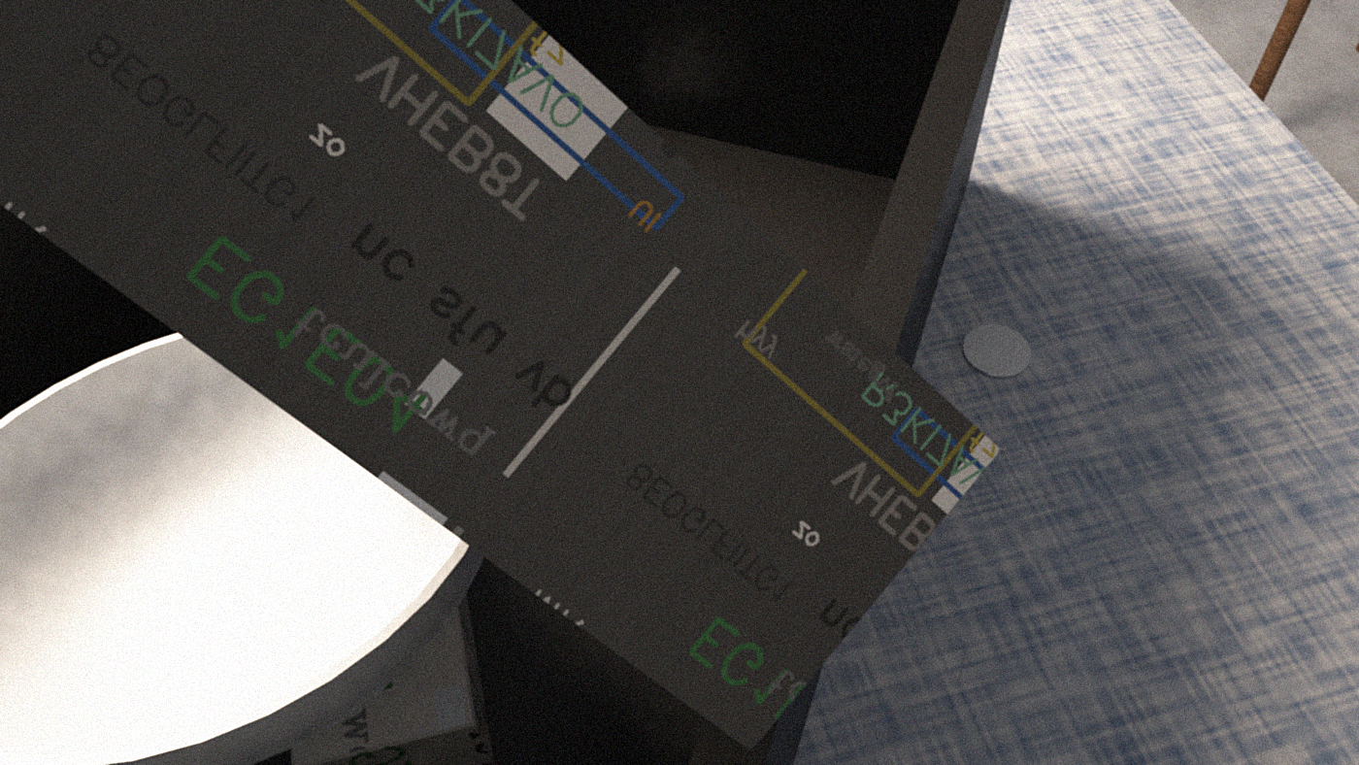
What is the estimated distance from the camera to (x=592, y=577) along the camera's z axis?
0.161 metres

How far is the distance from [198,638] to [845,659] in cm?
19.0

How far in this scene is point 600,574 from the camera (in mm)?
161

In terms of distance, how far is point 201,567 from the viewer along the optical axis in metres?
0.335

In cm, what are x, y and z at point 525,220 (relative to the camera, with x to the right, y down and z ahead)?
(-2.0, -2.1, 15.0)

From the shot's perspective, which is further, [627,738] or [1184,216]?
[1184,216]

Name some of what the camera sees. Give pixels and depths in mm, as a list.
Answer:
- bowl (197, 571): 334 mm

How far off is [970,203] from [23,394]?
368mm

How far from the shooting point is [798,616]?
0.169 metres

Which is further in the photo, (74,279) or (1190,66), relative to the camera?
(1190,66)

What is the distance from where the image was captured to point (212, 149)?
0.458 ft

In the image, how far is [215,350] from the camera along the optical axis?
14.4 cm

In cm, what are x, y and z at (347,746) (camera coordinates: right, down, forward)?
(-8.8, 9.7, 30.9)

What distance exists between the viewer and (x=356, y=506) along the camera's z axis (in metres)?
0.347

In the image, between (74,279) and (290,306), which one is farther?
(74,279)

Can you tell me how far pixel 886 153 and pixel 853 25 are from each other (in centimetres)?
6.1

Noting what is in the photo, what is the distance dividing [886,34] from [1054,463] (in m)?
0.172

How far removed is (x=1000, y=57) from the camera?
549 mm
